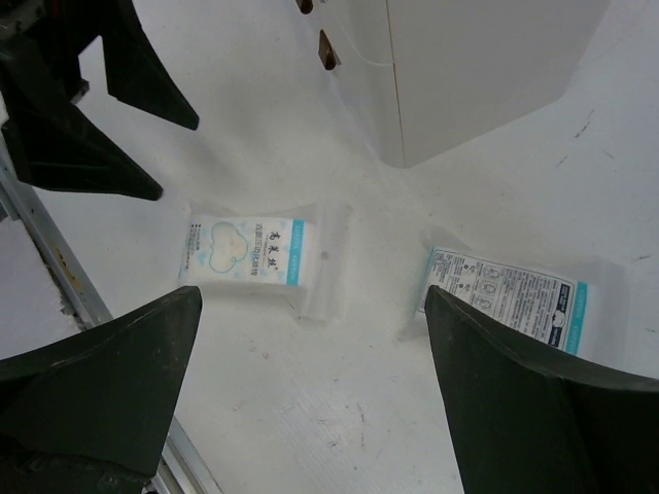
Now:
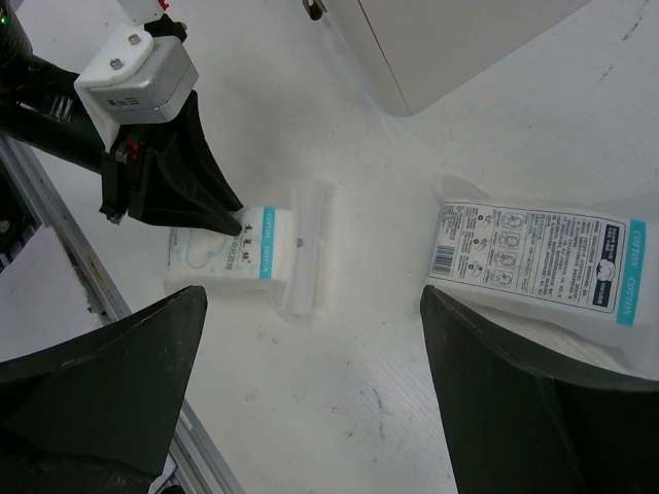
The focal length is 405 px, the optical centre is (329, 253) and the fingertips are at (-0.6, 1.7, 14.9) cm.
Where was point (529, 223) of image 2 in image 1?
[505, 276]
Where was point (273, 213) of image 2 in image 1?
[302, 226]
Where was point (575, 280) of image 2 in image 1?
[536, 324]
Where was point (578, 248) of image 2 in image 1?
[540, 300]
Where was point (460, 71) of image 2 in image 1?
[451, 139]
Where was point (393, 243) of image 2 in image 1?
[385, 277]
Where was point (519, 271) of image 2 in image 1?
[494, 313]
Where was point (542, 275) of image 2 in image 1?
[512, 319]
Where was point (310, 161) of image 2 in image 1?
[313, 192]
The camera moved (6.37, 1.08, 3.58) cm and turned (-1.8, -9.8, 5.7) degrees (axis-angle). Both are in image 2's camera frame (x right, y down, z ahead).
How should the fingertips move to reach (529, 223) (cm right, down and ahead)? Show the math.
Same point in image 1: (505, 276)
Lens distortion: small
With the camera's turn undone = (505, 276) rotated by (1.8, 9.8, -5.7) degrees = (596, 242)
Disparity in x = 596 - 529 = 67 px
Pixels from centre = 596 - 329 = 267 px
Depth = (focal length · move right - pixels from centre · move ahead) / disparity = (405 · 6.37 - 267 · 3.58) / 67 = (2579.85 - 955.86) / 67 = 1623.99 / 67 = 24.2 cm
Right of the camera = (x - centre x) · depth / focal length = (529 - 329) · 24.2 / 405 = 12.0 cm
Down from the camera = (y - centre y) · depth / focal length = (223 - 253) · 24.2 / 405 = -1.8 cm
From the fingertips = (right, down, depth) - fingertips = (12.0, -1.8, 24.2) - (-0.6, 1.7, 14.9) = (12.6, -3.5, 9.3) cm
If I closed now, would that point be between the fingertips? no
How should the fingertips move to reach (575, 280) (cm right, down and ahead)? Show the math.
Same point in image 1: (536, 324)
Lens distortion: small
With the camera's turn undone = (536, 324) rotated by (1.8, 9.8, -5.7) degrees = (638, 291)
Disparity in x = 638 - 575 = 63 px
Pixels from centre = 638 - 329 = 309 px
Depth = (focal length · move right - pixels from centre · move ahead) / disparity = (405 · 6.37 - 309 · 3.58) / 63 = (2579.85 - 1106.22) / 63 = 1473.63 / 63 = 23.4 cm
Right of the camera ≈ 14.4 cm
Down from the camera ≈ 1.6 cm
From the fingertips = (right, down, depth) - fingertips = (14.4, 1.6, 23.4) - (-0.6, 1.7, 14.9) = (15.0, -0.1, 8.5) cm
If I closed now, would that point be between the fingertips? no
